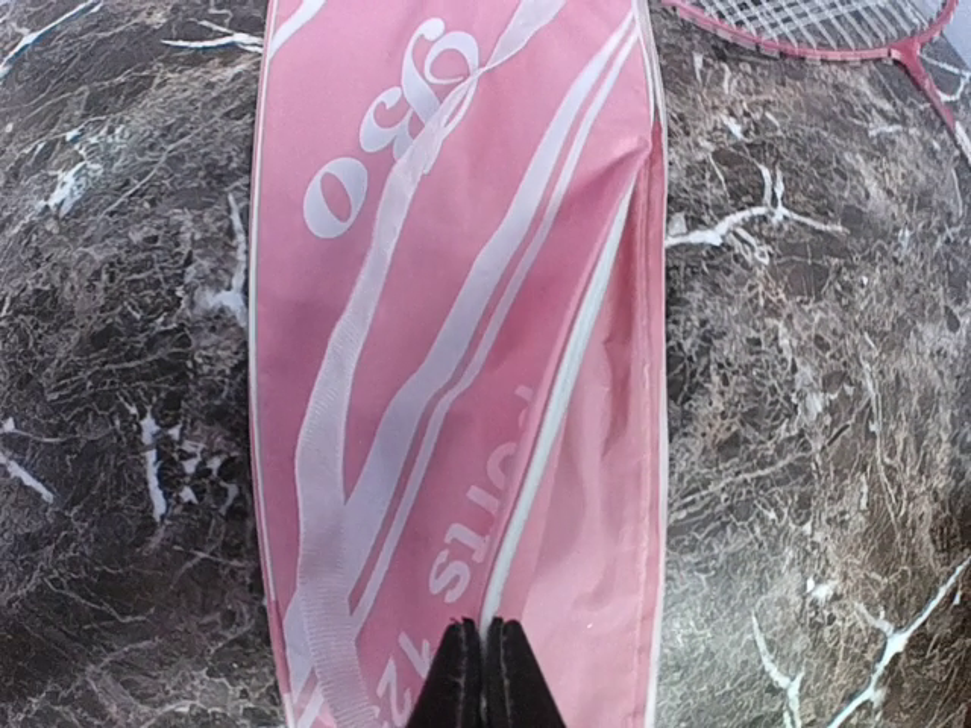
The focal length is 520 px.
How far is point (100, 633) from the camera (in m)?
0.15
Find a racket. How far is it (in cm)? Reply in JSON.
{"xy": [804, 29], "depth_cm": 24.1}
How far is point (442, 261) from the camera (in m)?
0.18
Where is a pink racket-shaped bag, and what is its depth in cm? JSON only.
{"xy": [457, 287], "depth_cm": 18.4}
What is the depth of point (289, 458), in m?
0.17
